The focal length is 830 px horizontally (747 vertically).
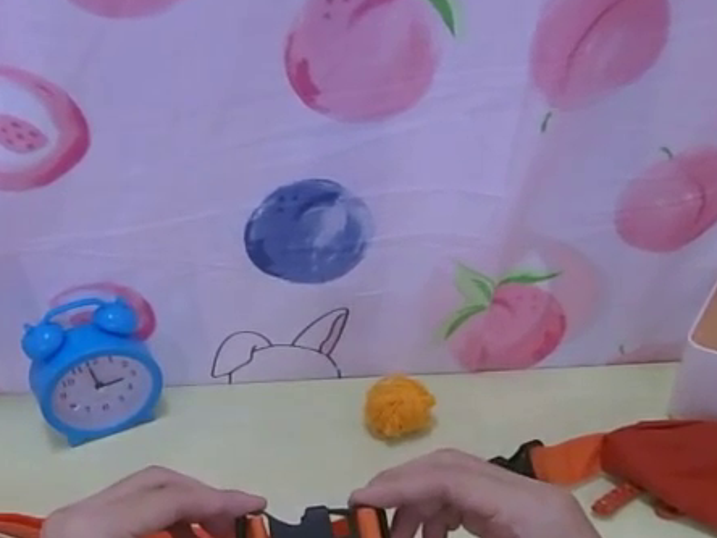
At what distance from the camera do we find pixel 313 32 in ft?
1.85

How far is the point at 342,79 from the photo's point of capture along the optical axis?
23.18 inches

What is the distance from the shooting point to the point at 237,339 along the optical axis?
2.358 ft

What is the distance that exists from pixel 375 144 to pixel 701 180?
242mm

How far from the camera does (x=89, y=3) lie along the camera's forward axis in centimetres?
50.3

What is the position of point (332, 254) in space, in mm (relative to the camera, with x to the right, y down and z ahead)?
(-23, -12, 676)

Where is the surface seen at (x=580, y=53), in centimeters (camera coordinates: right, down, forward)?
(13.9, -15.3, 57.5)

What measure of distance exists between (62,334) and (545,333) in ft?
1.33

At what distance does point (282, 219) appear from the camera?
2.128 ft

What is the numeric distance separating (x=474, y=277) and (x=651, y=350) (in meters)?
0.20

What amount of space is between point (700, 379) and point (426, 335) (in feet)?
0.68

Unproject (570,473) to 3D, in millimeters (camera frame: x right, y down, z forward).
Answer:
(153, 168, 643)

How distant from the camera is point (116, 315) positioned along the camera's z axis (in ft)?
2.18

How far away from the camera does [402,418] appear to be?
2.203 ft

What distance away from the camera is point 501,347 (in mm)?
747

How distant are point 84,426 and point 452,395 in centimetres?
32.4

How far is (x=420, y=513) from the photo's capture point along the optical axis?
44.3 cm
